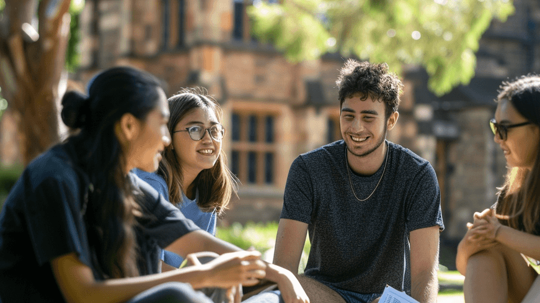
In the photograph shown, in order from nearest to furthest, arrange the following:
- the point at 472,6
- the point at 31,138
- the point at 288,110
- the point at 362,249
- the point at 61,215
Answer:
the point at 61,215 → the point at 362,249 → the point at 31,138 → the point at 472,6 → the point at 288,110

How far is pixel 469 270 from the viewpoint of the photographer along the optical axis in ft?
12.3

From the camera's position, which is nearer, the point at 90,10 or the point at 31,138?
the point at 31,138

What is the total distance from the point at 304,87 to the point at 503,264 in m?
16.2

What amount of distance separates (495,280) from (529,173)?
1.61 ft

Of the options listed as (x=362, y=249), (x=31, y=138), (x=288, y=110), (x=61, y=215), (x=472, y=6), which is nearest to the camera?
(x=61, y=215)

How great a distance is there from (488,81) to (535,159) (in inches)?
936

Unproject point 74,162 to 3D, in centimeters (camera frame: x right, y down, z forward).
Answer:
(-67, 4, 303)

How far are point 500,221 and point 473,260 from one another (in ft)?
0.88

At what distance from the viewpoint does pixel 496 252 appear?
147 inches

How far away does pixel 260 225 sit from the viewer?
19.1 meters

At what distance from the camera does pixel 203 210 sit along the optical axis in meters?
4.79

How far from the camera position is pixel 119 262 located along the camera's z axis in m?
3.14

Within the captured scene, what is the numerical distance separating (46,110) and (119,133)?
914cm

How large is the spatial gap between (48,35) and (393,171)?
823 cm

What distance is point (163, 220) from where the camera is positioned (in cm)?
334

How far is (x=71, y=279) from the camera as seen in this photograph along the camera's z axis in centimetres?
292

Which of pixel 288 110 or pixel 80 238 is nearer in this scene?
pixel 80 238

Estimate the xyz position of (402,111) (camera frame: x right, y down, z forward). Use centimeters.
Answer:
(321, -97, 2081)

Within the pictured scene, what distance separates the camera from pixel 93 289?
296 cm

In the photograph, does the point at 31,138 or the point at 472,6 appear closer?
the point at 31,138

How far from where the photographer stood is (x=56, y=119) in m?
12.1

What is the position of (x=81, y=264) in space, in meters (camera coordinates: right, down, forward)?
(-0.63, 0.37, 2.93)
